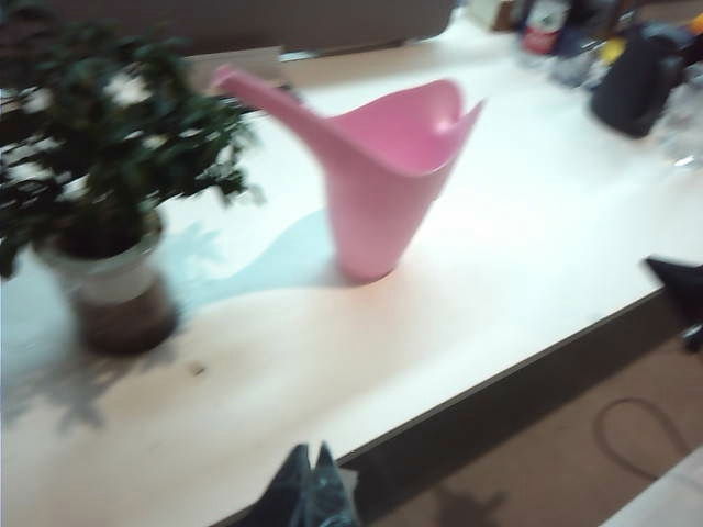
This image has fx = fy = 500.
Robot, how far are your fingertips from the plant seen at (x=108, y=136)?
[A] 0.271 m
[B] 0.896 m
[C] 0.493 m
A
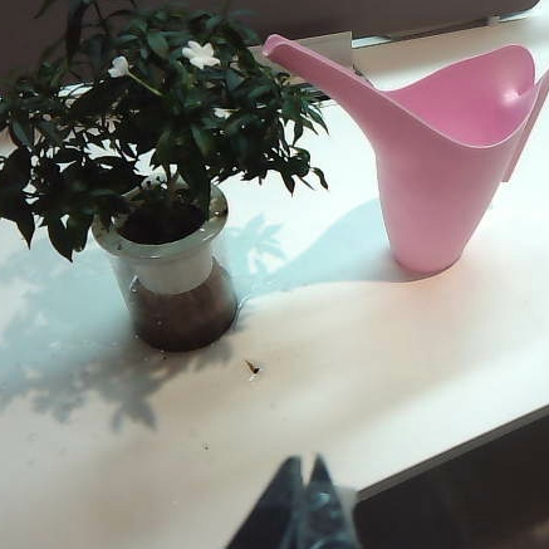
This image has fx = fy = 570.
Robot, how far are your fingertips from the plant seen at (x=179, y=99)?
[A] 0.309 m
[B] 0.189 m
A
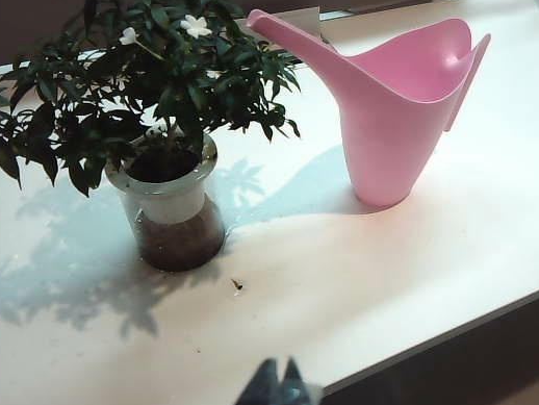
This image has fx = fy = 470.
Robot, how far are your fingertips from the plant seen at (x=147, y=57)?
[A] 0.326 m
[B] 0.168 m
A
